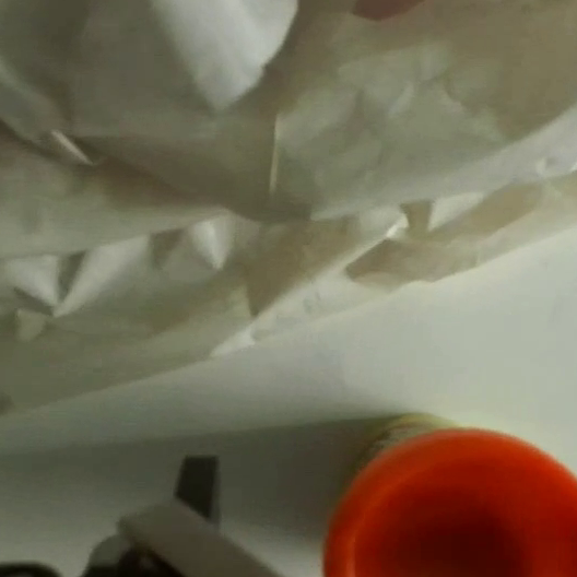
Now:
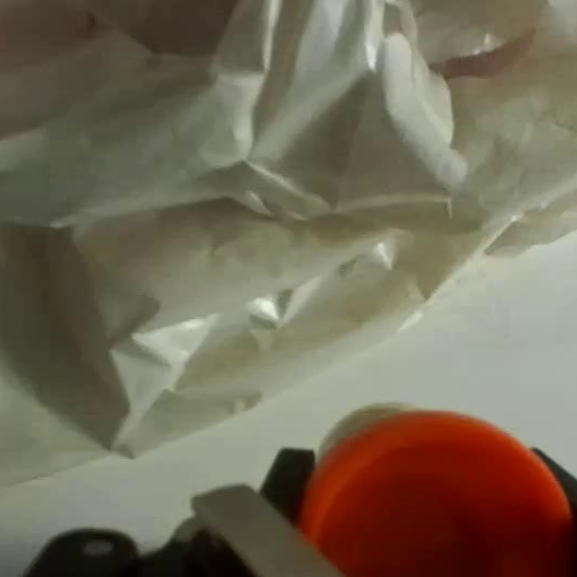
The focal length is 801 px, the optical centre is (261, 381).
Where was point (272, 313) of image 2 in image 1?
[48, 292]
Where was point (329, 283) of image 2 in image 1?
[135, 271]
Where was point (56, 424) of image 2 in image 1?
out of view
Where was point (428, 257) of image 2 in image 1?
[270, 262]
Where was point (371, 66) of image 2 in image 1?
out of view
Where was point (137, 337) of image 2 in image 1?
out of view
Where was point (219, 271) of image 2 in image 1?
out of view
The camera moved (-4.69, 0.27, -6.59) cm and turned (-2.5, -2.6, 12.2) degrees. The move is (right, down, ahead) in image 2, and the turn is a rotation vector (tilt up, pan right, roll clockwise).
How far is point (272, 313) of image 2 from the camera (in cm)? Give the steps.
In image 1: (48, 292)
Lens distortion: small
Corrected for the turn = (48, 292) rotated by (2.5, 2.6, -12.2) degrees = (68, 301)
Shift in x = 68 − 272 = -204 px
Pixels from centre = 68 − 261 = -193 px
Depth = (focal length × move right − pixels from centre × move ahead) / shift = (801 × (-4.69) − (-193) × (-6.59)) / (-204) = (-3756.69 − 1271.87) / (-204) = -5028.56 / (-204) = 24.6 cm
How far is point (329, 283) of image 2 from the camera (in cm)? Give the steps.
In image 1: (135, 271)
Lens distortion: small
Corrected for the turn = (135, 271) rotated by (2.5, 2.6, -12.2) degrees = (147, 262)
Shift in x = 147 − 329 = -182 px
Pixels from centre = 147 − 261 = -114 px
Depth = (focal length × move right − pixels from centre × move ahead) / shift = (801 × (-4.69) − (-114) × (-6.59)) / (-182) = (-3756.69 − 751.26) / (-182) = -4507.95 / (-182) = 24.8 cm
